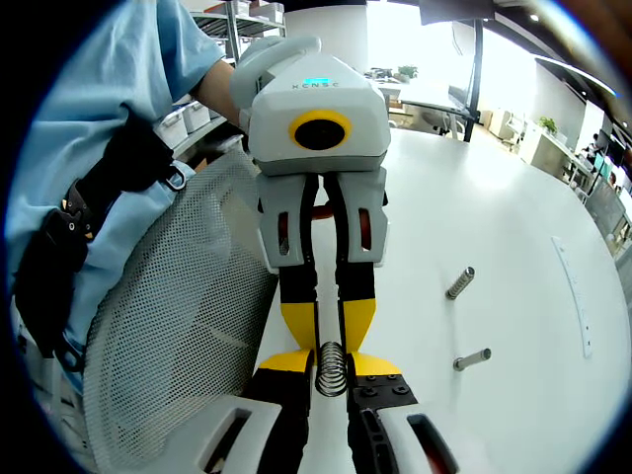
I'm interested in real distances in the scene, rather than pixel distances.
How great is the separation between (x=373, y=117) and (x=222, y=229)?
0.781 feet

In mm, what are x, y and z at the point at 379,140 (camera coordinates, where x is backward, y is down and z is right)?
(-91, -55, 27)

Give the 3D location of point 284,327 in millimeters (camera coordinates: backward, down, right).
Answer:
(-232, 87, -47)

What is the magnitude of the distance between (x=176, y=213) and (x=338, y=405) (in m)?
0.272

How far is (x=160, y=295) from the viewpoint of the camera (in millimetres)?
167

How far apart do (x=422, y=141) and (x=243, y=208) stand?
0.558 metres

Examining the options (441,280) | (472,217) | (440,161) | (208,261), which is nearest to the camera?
(208,261)

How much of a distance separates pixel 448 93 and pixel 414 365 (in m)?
1.169

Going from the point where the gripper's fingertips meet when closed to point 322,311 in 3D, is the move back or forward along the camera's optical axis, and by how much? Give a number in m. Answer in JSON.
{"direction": "forward", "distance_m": 0.116}

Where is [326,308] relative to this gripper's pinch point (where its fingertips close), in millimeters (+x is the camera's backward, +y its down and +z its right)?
(-118, 4, -3)

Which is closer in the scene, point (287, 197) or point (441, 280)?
point (287, 197)

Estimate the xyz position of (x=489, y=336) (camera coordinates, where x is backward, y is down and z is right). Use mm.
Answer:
(-193, 106, 210)

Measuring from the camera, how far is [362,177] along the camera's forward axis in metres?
0.126

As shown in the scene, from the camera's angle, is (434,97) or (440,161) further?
(434,97)

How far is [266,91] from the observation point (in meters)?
0.066

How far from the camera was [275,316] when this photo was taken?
0.789ft

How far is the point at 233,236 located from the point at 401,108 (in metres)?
4.409

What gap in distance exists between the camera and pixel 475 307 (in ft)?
0.724

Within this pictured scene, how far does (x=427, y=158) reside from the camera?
45.8 cm

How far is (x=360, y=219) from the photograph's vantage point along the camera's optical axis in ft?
0.414

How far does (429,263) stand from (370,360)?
0.215m

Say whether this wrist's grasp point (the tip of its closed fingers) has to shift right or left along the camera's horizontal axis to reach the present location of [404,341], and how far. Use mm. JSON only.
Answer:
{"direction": "right", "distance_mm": 85}

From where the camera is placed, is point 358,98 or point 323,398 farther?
point 323,398

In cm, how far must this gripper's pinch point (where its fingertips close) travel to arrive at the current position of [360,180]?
10.9

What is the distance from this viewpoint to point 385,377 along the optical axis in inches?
3.15

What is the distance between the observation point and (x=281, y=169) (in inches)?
4.64

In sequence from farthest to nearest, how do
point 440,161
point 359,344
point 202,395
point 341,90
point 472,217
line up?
point 440,161 > point 472,217 > point 202,395 > point 359,344 > point 341,90
